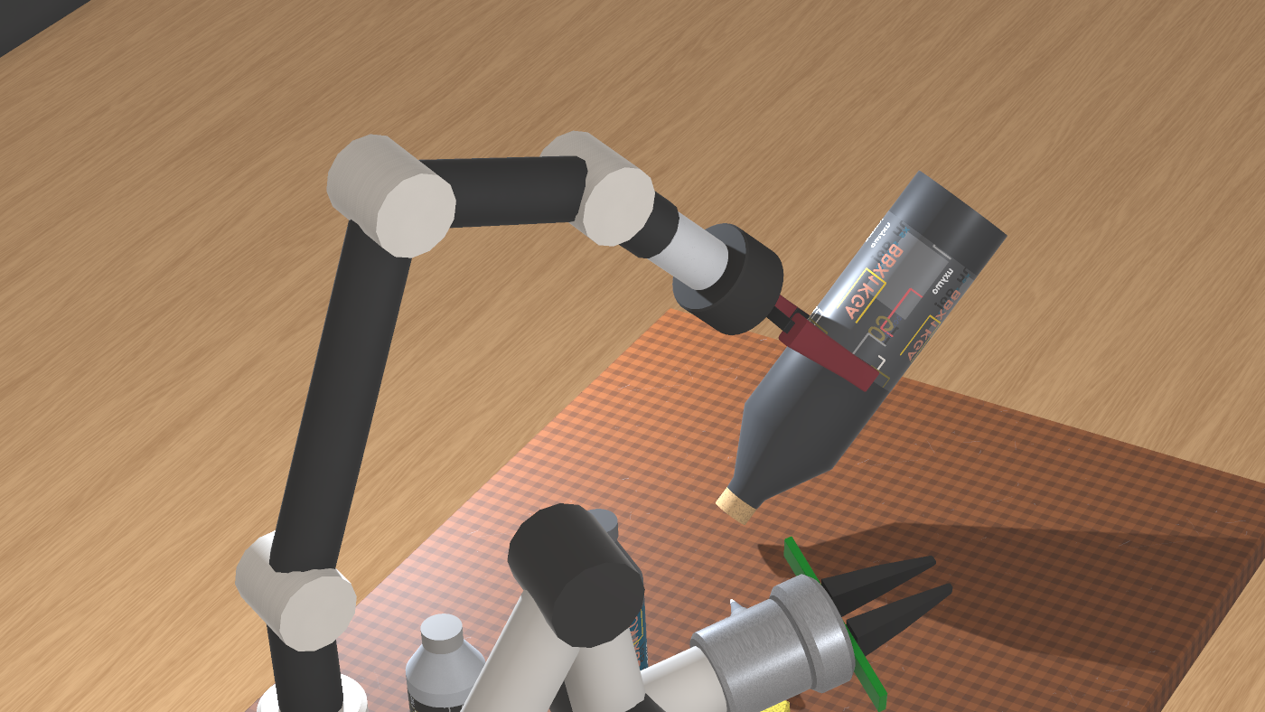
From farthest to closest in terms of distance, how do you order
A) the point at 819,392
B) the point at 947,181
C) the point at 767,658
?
the point at 947,181 > the point at 819,392 > the point at 767,658

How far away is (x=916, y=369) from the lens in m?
3.779

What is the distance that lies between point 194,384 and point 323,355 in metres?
1.849

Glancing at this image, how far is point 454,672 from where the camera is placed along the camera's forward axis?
2078 millimetres

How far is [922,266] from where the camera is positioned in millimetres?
2271

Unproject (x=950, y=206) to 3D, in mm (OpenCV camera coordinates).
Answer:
(248, -117, 2267)

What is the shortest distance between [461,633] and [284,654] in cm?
13.3

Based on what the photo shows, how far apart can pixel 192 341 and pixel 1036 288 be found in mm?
1144

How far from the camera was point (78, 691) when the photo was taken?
331.7 centimetres

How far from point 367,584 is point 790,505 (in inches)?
45.98

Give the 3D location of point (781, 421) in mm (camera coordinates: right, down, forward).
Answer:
(117, 52, 2288)

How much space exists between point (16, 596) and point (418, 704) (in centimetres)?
149.4

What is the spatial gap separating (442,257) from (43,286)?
1.824 ft

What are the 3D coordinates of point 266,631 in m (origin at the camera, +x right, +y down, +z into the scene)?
(-0.429, 0.322, 3.392)

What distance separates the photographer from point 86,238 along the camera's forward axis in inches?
163.14

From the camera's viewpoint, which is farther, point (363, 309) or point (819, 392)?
point (819, 392)

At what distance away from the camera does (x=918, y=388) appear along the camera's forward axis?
2.520m

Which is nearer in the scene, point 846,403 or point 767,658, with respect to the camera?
point 767,658

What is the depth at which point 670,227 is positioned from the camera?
214.5cm

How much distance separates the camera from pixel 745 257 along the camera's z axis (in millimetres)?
2187

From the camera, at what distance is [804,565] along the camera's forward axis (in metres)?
1.947

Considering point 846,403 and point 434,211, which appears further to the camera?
point 846,403

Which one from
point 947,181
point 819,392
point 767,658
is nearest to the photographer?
point 767,658
